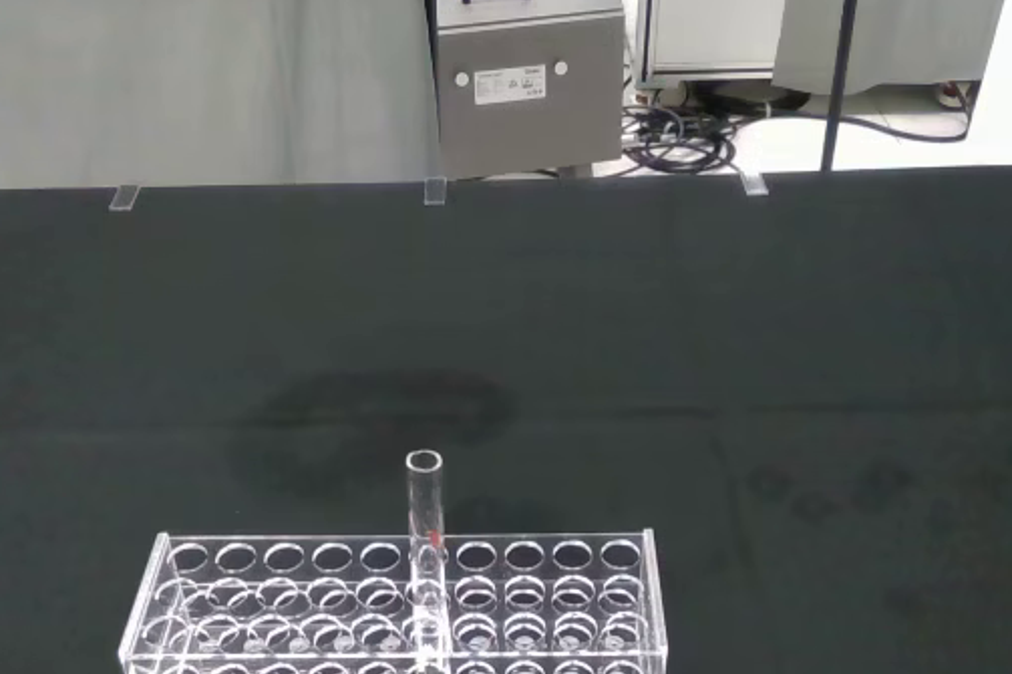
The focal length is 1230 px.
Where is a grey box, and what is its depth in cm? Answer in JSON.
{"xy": [526, 73], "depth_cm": 191.2}
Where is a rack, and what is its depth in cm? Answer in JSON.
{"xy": [395, 648], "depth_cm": 59.8}
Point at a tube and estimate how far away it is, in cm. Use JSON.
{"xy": [427, 566], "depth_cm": 57.0}
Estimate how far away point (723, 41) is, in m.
2.33
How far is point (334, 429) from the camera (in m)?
0.80
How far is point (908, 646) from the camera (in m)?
0.66
